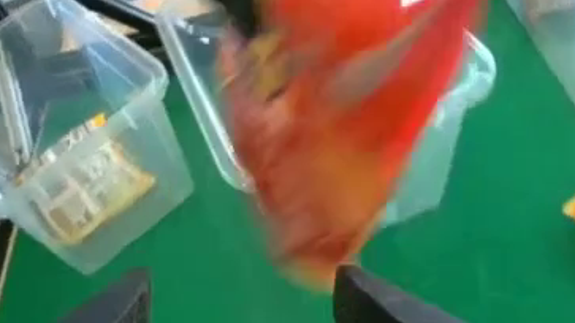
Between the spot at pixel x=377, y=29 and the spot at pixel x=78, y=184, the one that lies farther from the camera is the spot at pixel x=78, y=184.
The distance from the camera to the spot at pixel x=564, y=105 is 50.9 centimetres.
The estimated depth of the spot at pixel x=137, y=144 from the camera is 42.8 centimetres.
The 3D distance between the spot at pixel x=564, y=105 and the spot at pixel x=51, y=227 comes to 46.6 centimetres.
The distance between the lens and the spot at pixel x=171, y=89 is 63.7 centimetres.
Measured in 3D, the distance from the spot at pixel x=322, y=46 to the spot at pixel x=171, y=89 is 50.0 centimetres.
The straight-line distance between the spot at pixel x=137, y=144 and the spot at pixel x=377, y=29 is 31.8 centimetres.
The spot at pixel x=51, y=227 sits 40.6 centimetres from the camera.
